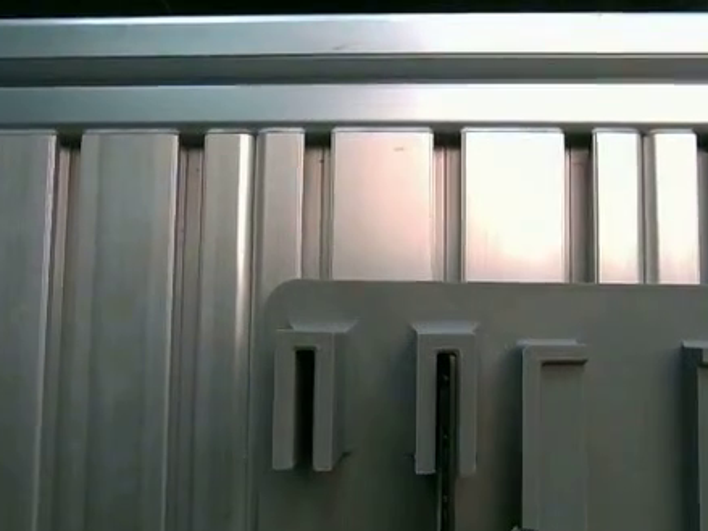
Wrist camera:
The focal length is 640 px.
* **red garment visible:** Nope.
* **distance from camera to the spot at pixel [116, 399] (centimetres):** 19.5
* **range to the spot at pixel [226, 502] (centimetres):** 18.9
